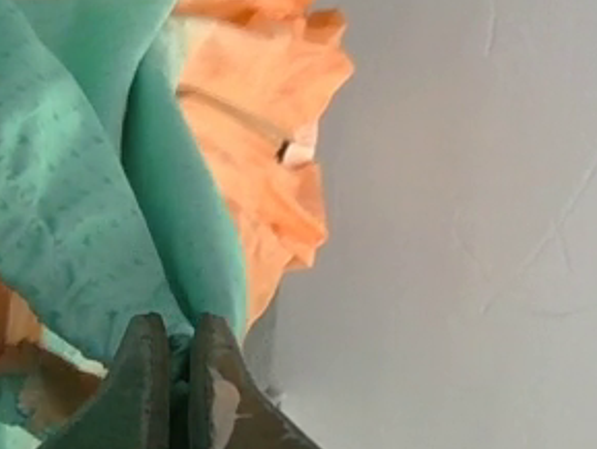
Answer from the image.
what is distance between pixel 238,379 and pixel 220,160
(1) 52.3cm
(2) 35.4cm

(1) 52.3cm

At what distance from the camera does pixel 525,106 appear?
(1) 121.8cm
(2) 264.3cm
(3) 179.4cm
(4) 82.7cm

(4) 82.7cm

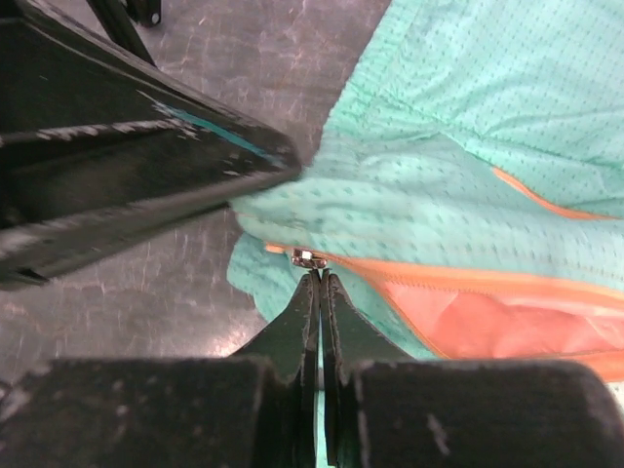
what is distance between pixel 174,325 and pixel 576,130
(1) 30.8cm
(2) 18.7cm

(1) 30.8cm

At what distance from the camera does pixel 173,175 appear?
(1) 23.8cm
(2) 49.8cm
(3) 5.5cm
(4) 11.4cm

(4) 11.4cm

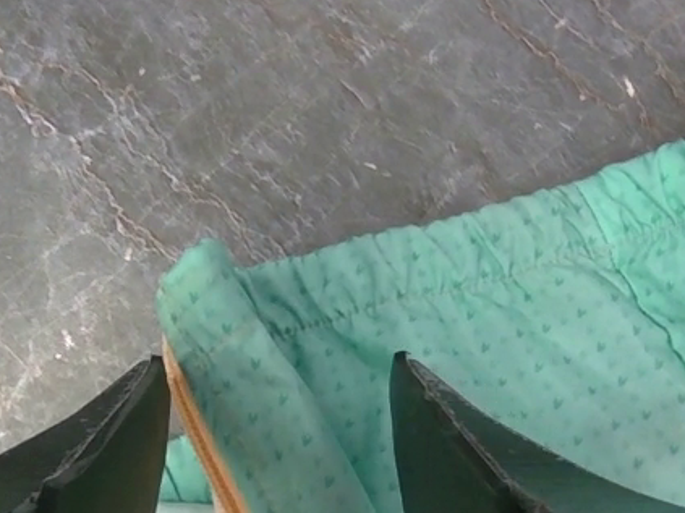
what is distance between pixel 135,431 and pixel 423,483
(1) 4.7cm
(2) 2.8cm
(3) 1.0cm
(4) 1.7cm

(1) 4.7cm

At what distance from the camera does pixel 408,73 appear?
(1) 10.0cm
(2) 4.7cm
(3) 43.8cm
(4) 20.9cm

(4) 20.9cm

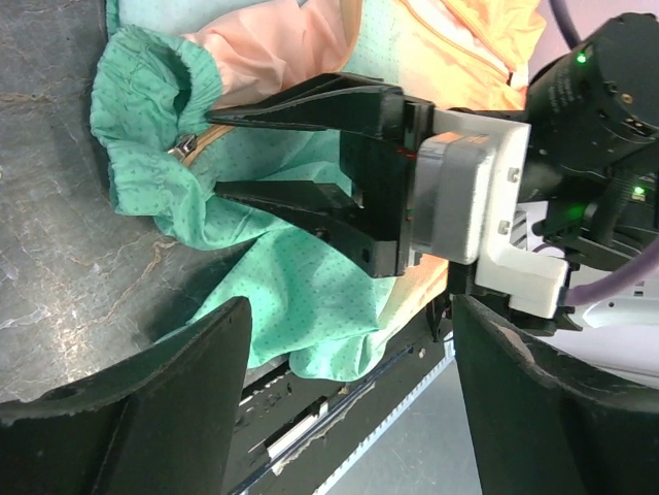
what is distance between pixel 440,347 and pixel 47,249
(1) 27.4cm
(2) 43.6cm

(2) 43.6cm

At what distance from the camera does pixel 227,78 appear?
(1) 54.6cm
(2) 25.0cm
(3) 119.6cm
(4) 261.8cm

(2) 25.0cm

